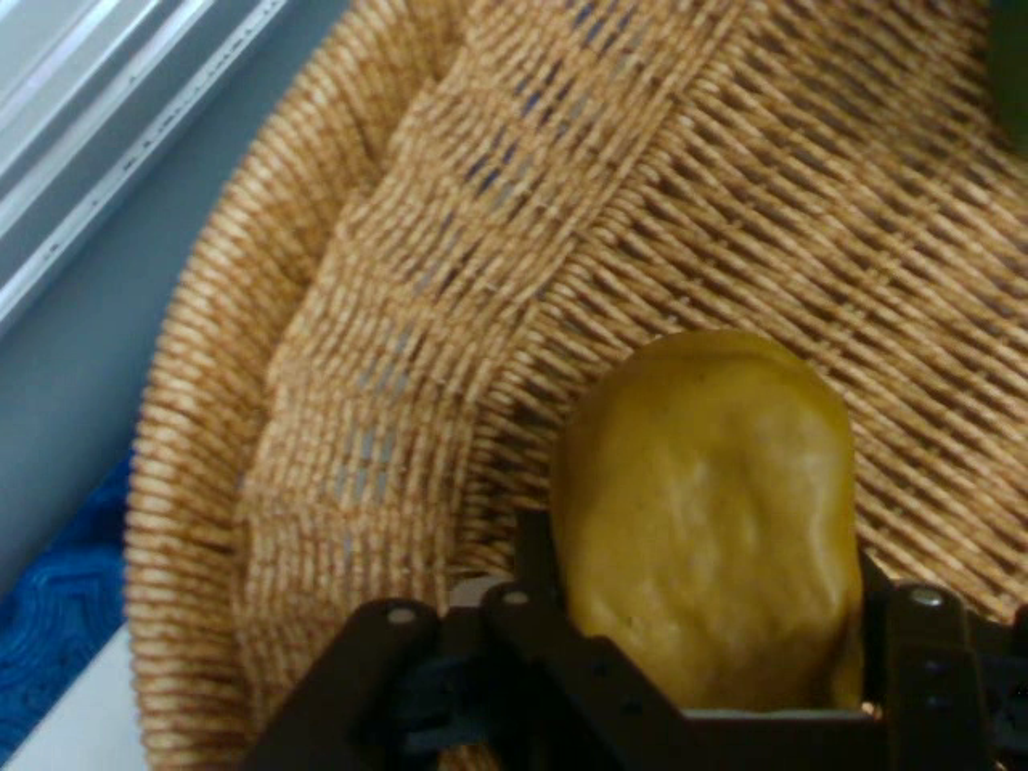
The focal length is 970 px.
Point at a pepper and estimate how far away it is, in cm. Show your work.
Position in the image: (704, 522)
Edges: (553, 524), (853, 518)
Size in the image = √((853 - 553)² + (524 - 518)²) = 300 px
Actual size ≈ 4.4 cm
Distance = focal length × actual size / size in the image = 970 × 4.4 / 300 = 14.2 cm
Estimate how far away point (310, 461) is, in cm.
18.9
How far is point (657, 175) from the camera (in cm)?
22.5
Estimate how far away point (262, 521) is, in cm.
17.6
